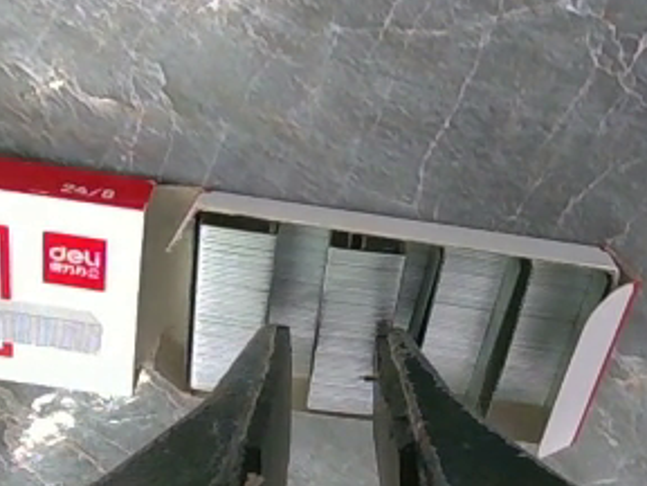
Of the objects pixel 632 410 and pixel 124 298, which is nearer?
pixel 124 298

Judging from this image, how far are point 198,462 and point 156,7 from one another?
0.226ft

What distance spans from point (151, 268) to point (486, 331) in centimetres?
5.9

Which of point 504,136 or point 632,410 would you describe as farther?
point 632,410

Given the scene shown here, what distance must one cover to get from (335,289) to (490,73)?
0.046m

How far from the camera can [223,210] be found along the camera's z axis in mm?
144

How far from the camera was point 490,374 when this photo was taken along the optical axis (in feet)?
0.525

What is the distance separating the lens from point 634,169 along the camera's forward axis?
0.137m

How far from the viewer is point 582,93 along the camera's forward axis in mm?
130

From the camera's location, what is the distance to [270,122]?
13.7cm

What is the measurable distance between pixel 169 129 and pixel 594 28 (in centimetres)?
6.6

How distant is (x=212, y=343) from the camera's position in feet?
0.524

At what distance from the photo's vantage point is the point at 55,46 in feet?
0.436

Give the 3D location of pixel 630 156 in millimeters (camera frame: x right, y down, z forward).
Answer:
(48, -13, 135)

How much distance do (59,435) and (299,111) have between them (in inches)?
3.59

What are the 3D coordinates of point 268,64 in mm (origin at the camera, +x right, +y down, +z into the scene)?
(-8, -27, 132)

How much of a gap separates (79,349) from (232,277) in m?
0.029

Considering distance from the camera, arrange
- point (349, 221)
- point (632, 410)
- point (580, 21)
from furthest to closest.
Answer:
point (632, 410), point (349, 221), point (580, 21)

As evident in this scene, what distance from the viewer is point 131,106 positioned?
0.452ft

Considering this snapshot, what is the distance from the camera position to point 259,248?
148mm

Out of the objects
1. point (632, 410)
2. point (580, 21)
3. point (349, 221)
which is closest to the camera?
point (580, 21)

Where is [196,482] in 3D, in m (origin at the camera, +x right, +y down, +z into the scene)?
(-0.012, 0.023, 0.085)

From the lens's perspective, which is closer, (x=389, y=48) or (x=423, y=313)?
(x=389, y=48)
